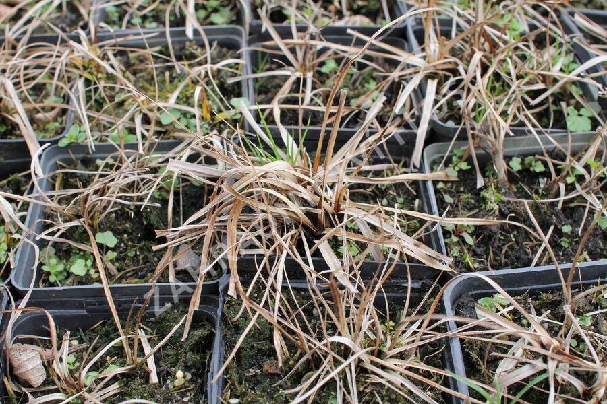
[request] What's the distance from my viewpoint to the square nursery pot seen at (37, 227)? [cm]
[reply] approximately 34.6 centimetres
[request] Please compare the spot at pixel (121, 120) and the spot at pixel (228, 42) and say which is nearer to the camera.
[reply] the spot at pixel (121, 120)
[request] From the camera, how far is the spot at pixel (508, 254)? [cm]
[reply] approximately 34.7 centimetres
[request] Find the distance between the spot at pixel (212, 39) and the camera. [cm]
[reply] approximately 43.6 centimetres
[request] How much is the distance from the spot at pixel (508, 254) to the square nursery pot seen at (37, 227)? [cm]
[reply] approximately 23.2 centimetres
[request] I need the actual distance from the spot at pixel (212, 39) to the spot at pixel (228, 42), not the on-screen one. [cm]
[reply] approximately 1.1 centimetres
